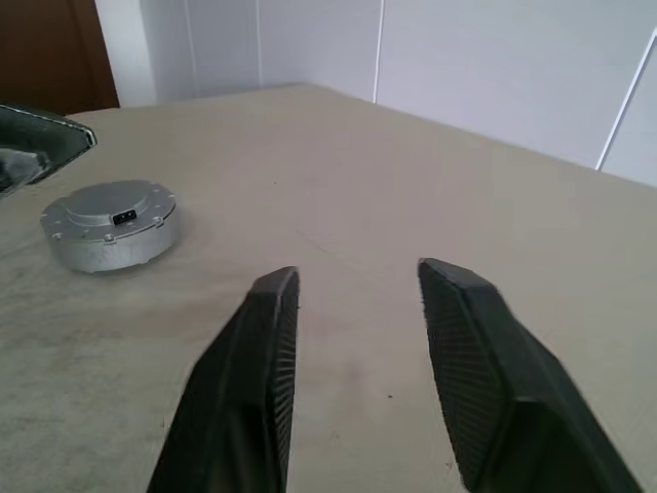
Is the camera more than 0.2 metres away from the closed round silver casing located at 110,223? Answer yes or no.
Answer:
Yes
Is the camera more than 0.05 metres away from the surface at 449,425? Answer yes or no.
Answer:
Yes
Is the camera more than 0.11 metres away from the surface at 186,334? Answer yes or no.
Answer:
Yes
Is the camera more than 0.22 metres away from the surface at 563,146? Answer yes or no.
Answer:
Yes
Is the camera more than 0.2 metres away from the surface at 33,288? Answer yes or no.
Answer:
Yes
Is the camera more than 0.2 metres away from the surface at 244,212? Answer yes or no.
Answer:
Yes
